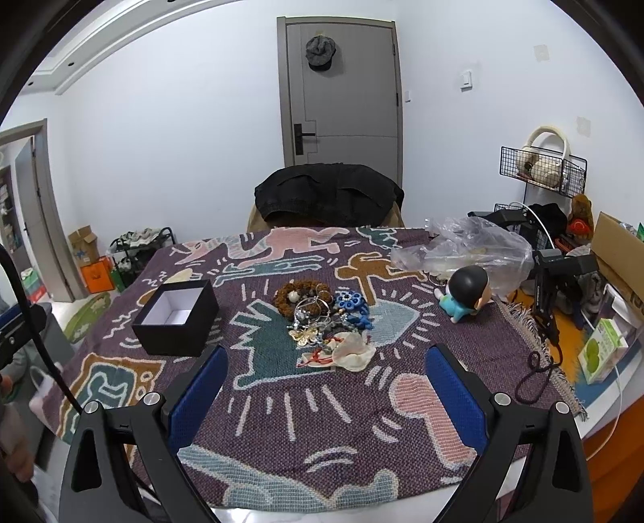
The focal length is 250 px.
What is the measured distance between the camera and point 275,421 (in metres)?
0.225

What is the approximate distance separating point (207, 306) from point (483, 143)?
1.126 meters

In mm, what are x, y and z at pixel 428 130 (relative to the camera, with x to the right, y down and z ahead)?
(612, -878, 1211)

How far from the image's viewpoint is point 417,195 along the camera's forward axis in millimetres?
1547

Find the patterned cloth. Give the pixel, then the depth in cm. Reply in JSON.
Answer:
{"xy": [306, 402], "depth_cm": 24.6}

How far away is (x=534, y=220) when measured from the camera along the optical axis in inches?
17.20

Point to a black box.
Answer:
(177, 318)

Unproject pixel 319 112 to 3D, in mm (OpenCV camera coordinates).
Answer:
(-44, -1149, 1456)

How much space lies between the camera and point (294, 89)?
1345 mm

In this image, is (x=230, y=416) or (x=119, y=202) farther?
(x=119, y=202)

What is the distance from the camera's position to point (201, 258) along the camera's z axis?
1.889 ft

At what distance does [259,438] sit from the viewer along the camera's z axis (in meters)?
0.206

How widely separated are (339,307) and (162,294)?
0.305 meters

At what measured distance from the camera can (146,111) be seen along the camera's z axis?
1212 mm

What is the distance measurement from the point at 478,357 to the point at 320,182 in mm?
695

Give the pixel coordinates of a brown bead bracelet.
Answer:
(296, 300)

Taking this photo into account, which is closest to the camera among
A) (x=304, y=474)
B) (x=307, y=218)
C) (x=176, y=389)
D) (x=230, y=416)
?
(x=176, y=389)

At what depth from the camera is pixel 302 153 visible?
1.604m

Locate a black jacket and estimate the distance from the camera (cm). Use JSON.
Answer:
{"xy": [328, 197], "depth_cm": 77.9}

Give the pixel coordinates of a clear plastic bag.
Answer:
[475, 250]

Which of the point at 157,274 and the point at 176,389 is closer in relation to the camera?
the point at 176,389

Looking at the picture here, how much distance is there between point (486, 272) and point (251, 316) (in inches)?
14.13

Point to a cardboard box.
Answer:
[620,250]
